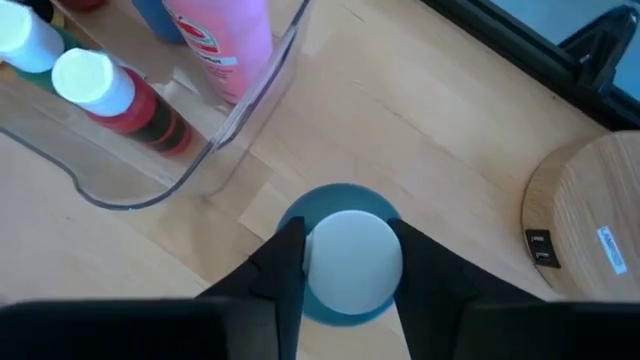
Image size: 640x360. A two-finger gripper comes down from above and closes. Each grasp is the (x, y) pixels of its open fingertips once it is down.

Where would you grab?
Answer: [[88, 143], [153, 61]]

